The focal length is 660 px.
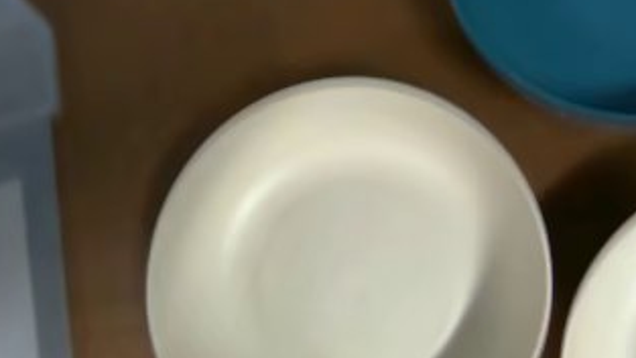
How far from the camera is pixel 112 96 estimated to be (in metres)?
0.44

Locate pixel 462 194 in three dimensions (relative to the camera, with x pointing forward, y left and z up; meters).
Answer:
(0.352, -0.078, -0.008)

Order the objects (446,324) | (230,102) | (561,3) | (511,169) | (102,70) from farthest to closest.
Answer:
(102,70) → (230,102) → (561,3) → (446,324) → (511,169)

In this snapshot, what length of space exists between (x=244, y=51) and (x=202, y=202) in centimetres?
10.9

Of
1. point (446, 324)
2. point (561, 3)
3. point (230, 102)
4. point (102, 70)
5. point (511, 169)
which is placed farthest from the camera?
point (102, 70)

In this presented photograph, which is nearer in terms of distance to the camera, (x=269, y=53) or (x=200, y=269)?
(x=200, y=269)

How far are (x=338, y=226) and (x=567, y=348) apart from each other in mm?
142

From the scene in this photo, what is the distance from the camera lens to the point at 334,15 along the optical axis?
1.349ft

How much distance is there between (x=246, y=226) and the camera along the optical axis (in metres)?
0.38

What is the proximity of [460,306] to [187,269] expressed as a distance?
0.15m

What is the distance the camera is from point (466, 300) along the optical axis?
35.0 centimetres

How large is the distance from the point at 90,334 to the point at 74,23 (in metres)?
0.21

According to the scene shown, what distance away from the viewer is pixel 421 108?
0.34m

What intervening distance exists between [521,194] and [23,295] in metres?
0.30

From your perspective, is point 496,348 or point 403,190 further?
point 403,190

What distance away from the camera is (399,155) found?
0.37 m

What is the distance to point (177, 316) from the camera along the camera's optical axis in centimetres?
35.0

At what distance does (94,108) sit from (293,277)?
0.18m

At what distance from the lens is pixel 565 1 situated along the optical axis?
0.38 meters

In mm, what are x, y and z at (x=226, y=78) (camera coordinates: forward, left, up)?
(419, 56, 62)

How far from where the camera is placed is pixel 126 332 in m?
0.40

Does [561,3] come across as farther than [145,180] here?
No

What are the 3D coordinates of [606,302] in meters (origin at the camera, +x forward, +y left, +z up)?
(0.308, -0.139, -0.059)
